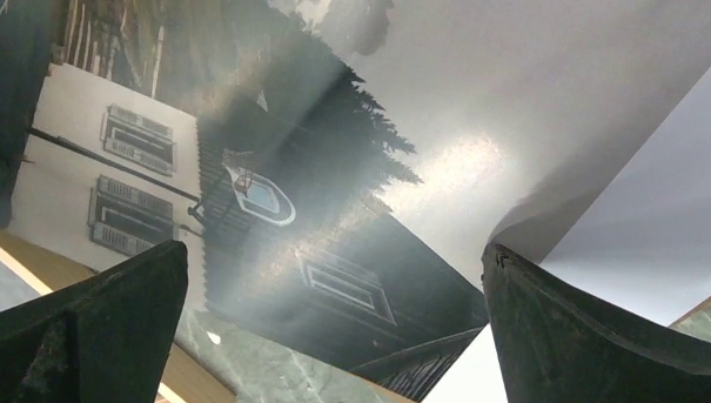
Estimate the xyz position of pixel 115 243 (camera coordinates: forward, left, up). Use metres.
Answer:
(0.216, 0.102, -0.018)

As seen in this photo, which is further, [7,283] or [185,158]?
[7,283]

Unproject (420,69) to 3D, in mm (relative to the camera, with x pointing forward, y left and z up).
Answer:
(126, -16, 33)

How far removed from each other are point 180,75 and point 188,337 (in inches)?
6.61

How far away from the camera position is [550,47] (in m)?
0.111

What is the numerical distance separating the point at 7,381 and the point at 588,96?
121 millimetres

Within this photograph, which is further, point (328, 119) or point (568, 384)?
point (328, 119)

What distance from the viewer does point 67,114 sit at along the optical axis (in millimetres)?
177

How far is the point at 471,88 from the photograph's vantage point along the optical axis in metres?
0.124

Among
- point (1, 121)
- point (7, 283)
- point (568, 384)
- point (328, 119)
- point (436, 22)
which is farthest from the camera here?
point (7, 283)

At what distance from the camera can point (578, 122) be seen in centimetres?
11.9

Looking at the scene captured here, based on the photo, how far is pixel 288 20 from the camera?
131 mm

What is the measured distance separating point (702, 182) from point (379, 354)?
0.127 m

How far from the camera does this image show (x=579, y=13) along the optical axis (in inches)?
4.12

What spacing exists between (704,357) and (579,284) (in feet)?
0.272

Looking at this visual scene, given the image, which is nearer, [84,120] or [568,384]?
[568,384]

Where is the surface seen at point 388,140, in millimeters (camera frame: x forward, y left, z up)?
(142, -9, 17)

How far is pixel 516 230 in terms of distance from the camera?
0.473ft

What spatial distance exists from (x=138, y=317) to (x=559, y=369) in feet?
0.291

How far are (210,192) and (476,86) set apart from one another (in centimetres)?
9.8

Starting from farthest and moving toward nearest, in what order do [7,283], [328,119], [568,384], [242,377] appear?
[7,283] > [242,377] > [328,119] > [568,384]

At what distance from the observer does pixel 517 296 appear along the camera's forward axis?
0.116 m

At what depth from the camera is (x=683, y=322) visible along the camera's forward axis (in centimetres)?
14.4
